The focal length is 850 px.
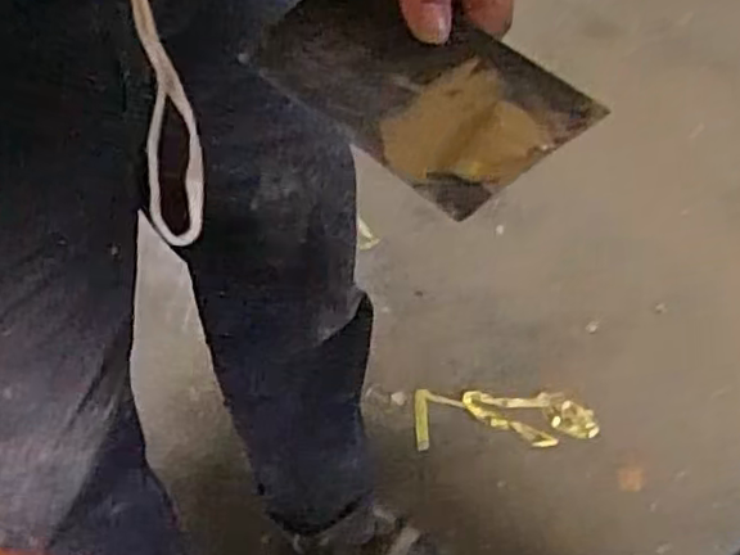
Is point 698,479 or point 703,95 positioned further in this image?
point 703,95

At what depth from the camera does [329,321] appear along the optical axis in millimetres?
786

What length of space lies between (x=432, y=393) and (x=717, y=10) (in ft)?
4.725

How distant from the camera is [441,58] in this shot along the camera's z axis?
346 millimetres

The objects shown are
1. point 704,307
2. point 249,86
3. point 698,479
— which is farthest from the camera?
point 704,307

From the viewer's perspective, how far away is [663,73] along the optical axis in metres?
2.134

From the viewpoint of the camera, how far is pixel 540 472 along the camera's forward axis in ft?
3.679

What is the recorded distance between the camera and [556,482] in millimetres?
1110

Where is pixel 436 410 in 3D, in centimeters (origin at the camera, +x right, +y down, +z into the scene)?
(9.2, 18.6, 118.3)

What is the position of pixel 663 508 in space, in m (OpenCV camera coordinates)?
(0.363, 0.285, 1.053)

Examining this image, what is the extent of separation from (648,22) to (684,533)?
1.537m

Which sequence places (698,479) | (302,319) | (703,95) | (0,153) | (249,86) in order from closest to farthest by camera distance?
(0,153) < (249,86) < (302,319) < (698,479) < (703,95)

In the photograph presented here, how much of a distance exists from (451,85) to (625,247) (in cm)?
109.5

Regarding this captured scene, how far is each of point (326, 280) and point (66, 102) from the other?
0.919ft

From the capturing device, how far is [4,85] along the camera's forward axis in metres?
0.548

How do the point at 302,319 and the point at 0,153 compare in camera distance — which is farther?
the point at 302,319

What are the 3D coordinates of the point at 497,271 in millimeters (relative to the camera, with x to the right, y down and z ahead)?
(204, -9, 1358)

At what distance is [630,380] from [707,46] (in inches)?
48.80

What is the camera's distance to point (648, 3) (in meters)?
2.188

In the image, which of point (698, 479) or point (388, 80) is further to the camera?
point (698, 479)

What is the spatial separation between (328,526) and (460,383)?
0.321m

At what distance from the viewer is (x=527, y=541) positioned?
1.051 meters

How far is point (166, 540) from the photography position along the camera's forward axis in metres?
0.854
